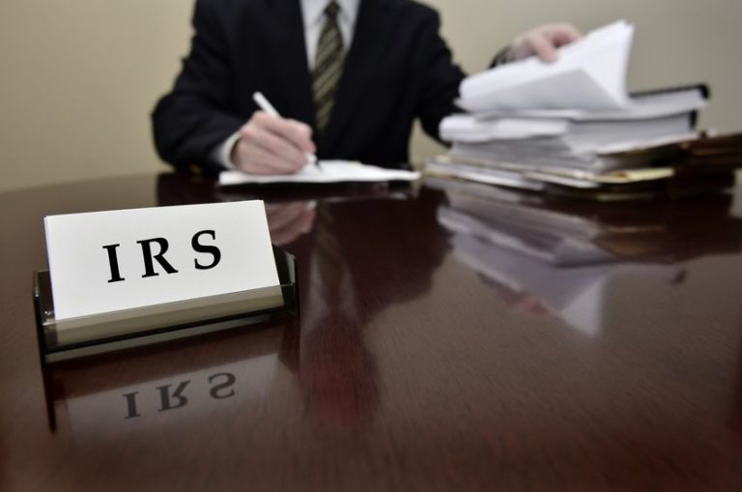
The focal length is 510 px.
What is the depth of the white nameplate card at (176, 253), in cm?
22.7
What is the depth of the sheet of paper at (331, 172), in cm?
75.6
